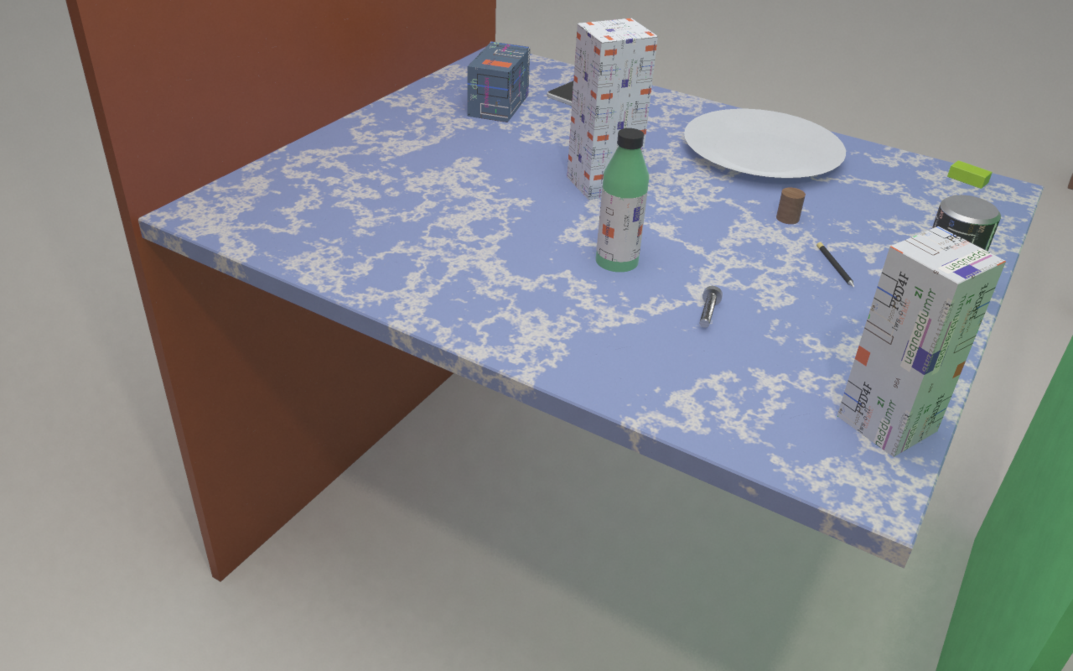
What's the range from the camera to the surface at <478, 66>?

The camera is 145 cm from the surface at <478, 66>.

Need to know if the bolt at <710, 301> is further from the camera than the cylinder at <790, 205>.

no

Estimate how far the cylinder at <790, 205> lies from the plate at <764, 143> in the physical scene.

My estimate is 25 cm.

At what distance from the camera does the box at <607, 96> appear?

121 cm.

